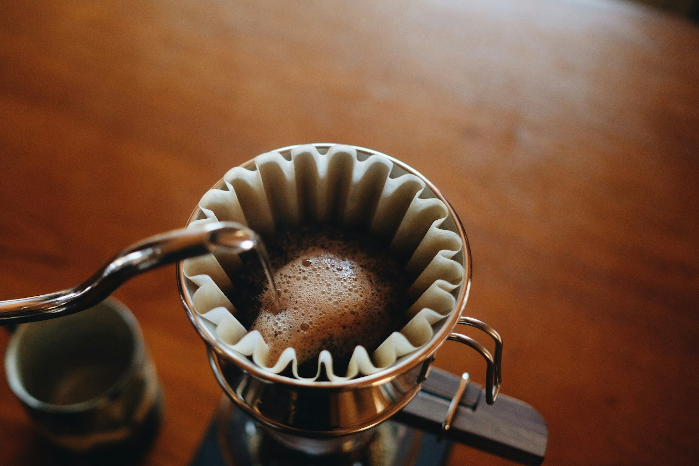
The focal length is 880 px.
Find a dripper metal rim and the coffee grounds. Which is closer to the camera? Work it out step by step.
Dripper metal rim: at (364, 378), depth ≈ 30.7 cm
Coffee grounds: at (322, 296), depth ≈ 35.8 cm
Compare the depths: 30.7 < 35.8
Answer: dripper metal rim
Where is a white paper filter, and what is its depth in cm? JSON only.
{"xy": [346, 207], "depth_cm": 37.7}
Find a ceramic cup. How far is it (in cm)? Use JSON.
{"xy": [86, 377], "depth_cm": 49.1}
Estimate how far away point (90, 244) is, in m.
0.55
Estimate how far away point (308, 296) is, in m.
0.36
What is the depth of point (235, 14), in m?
0.63
